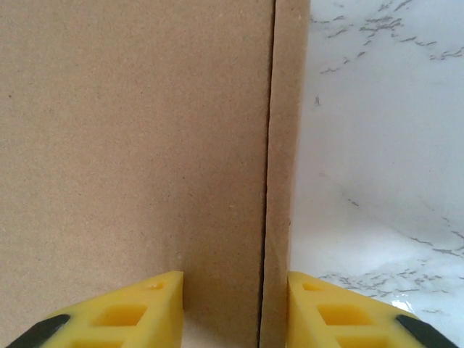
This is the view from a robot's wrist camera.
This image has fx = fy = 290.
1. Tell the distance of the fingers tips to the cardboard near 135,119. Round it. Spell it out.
Three inches.
